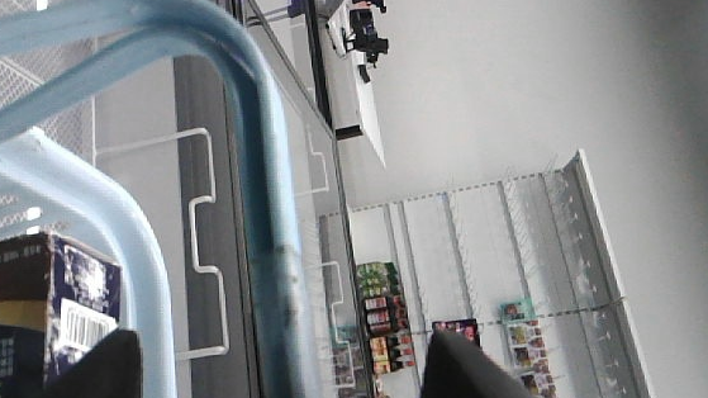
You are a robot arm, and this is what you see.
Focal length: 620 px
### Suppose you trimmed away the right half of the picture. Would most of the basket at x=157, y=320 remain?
yes

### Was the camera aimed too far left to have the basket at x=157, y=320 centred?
no

